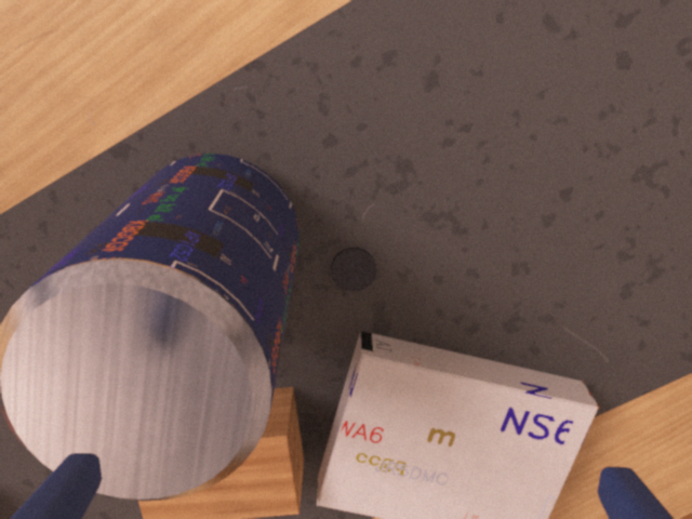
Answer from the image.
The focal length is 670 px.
Input: Work out how far the box located at (x=450, y=436) is from the camera's viewpoint. No need to be exact.
Output: Roughly 28 centimeters from the viewpoint.
Input: From where the camera is, is the coin located at (x=354, y=269) the more distant one compared to the can located at (x=158, y=333)? (Y/N)
Output: Y.
Input: What is the true 3D distance from the spot at (x=453, y=447) to the coin located at (x=354, y=269)? No need to be exact.
Output: Roughly 9 centimeters.
